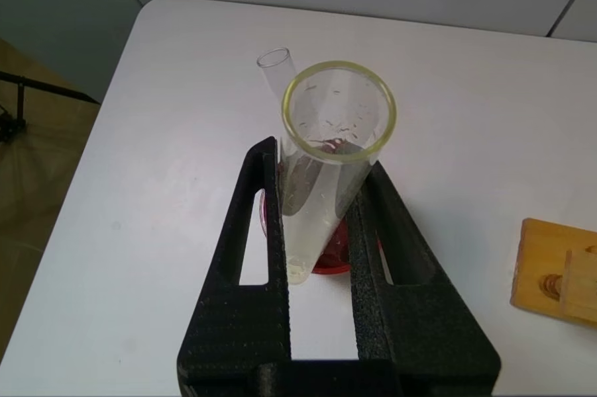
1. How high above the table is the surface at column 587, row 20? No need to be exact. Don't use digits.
twenty-seven millimetres
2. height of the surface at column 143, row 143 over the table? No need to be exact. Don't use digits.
zero millimetres
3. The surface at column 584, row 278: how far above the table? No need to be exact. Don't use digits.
eighty-eight millimetres
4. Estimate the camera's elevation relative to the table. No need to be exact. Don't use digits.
three hundred fifty millimetres
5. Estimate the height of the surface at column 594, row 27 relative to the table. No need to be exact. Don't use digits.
twenty millimetres
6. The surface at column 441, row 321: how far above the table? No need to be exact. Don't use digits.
two hundred sixty-eight millimetres
